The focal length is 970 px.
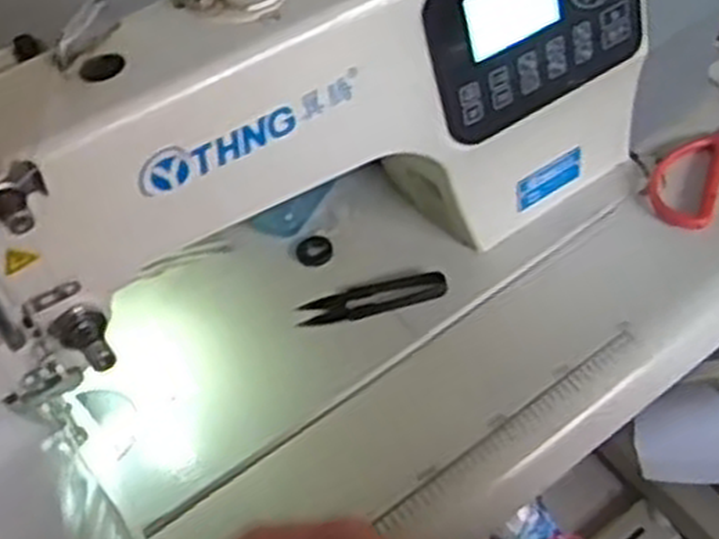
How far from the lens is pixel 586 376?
0.590 meters

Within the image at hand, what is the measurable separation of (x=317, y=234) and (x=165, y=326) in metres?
0.119

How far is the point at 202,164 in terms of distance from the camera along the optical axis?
1.639ft

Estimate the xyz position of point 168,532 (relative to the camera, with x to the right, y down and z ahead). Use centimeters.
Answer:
(-10.4, 14.5, 57.0)

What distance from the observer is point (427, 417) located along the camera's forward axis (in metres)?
0.579

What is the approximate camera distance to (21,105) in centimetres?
47.5

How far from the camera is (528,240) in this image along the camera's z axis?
2.172 ft

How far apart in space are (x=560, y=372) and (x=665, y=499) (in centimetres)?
73.1

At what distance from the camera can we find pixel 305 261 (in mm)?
689

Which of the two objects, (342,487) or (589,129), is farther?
(589,129)

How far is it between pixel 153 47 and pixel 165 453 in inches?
10.03

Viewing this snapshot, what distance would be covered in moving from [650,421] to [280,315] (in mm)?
501

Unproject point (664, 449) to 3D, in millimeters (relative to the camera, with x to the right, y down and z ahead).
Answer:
(323, 192, 1013)

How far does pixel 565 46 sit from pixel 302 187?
0.588 ft

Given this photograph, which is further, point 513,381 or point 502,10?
point 513,381

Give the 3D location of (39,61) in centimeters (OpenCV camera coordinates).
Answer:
(-15.2, -10.0, 48.9)

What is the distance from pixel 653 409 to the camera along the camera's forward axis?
3.241 ft

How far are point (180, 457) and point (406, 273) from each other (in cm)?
18.3

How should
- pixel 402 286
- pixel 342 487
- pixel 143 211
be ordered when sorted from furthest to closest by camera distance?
pixel 402 286 → pixel 342 487 → pixel 143 211

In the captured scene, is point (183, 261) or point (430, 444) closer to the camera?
point (430, 444)

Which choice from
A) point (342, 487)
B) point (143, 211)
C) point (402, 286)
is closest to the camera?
point (143, 211)

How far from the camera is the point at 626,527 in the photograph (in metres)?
1.284

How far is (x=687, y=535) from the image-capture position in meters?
1.224
